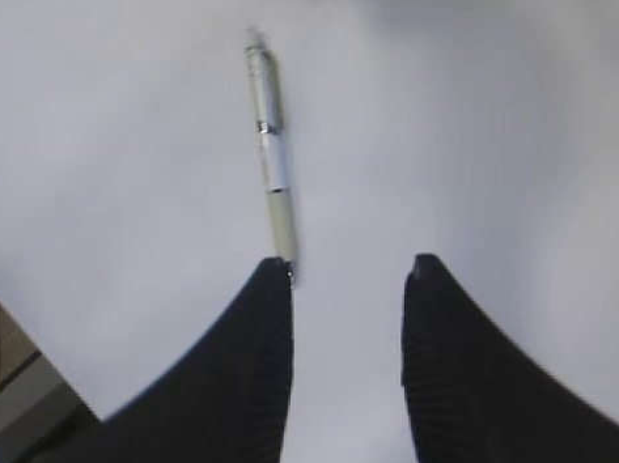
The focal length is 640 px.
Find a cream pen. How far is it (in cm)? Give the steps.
Location: (271, 158)
Edge pixels: (257, 33), (292, 267)
Apparent size = sqrt((292 - 257)**2 + (267 - 33)**2) = 237 px
True size ~ 13.8 cm
Distance from the camera = focal length * true size / apparent size = 640 * 13.8 / 237 = 37.3 cm
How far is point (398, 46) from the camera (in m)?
0.368
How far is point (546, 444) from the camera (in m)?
0.064
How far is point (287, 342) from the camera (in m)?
0.107
